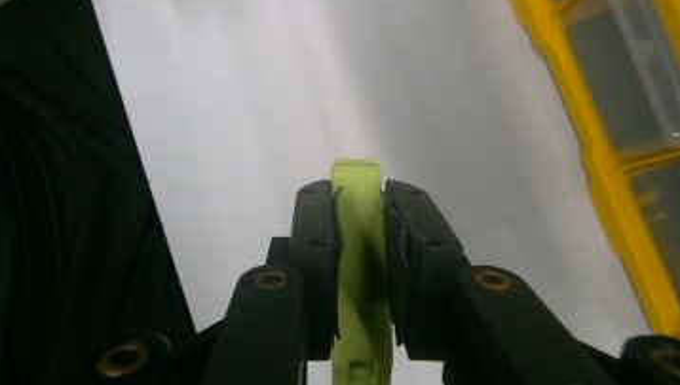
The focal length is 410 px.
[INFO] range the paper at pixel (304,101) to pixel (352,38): 64 millimetres
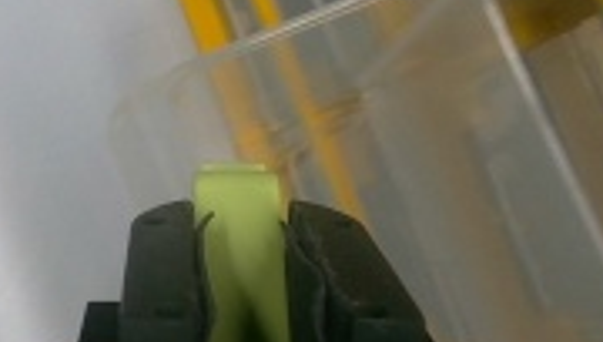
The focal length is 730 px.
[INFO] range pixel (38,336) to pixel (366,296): 353 millimetres
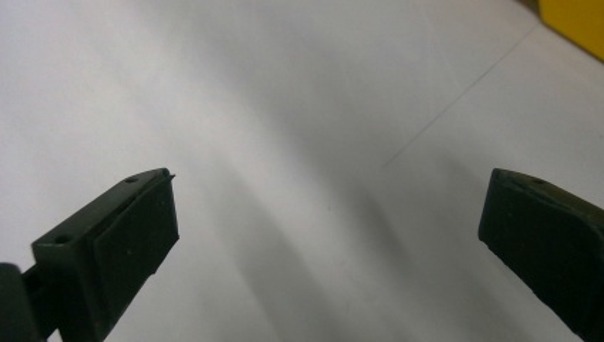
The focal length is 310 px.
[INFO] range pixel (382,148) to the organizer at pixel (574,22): 108 millimetres
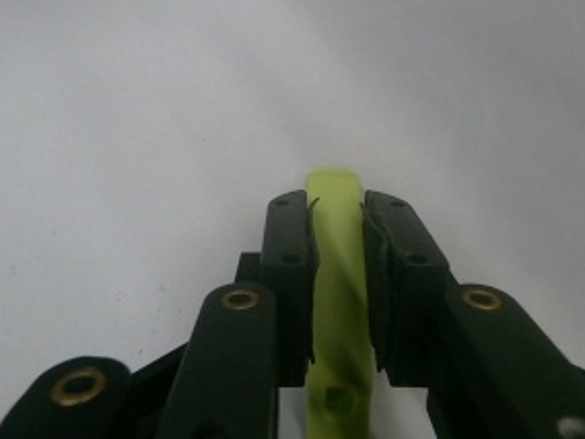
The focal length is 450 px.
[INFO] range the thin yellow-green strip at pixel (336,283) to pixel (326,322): 8 millimetres
